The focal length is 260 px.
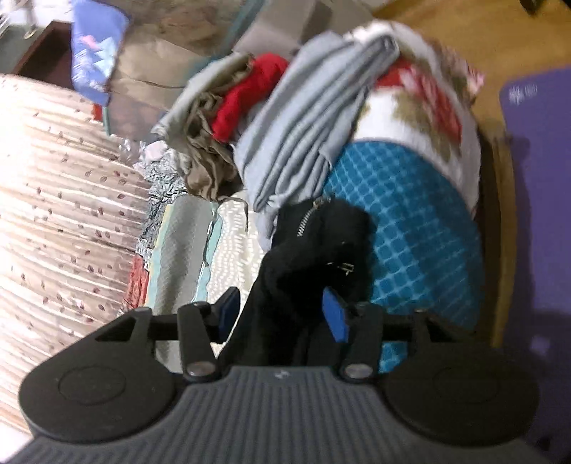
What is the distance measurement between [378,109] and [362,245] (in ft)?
0.454

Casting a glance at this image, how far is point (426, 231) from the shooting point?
194 millimetres

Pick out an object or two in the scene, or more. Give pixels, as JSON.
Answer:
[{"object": "pants", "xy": [314, 246]}]

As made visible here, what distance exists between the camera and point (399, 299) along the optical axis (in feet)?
0.587

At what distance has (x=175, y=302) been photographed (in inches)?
29.98

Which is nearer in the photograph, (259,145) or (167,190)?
(259,145)

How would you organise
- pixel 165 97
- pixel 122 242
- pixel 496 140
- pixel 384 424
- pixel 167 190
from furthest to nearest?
pixel 122 242
pixel 167 190
pixel 165 97
pixel 496 140
pixel 384 424

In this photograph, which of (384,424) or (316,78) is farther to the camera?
(316,78)

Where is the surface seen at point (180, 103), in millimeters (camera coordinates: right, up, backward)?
(-168, 217, -395)

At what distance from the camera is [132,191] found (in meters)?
1.424

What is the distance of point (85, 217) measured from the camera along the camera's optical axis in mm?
1245

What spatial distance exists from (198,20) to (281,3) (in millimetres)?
254

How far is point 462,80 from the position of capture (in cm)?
31.2

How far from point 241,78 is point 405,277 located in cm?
38.4

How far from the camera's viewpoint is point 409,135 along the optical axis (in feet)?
0.702

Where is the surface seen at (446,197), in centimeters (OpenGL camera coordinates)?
(15.6, 3.2, -21.4)

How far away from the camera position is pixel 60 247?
1.144m

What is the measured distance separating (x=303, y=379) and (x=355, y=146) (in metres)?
0.230
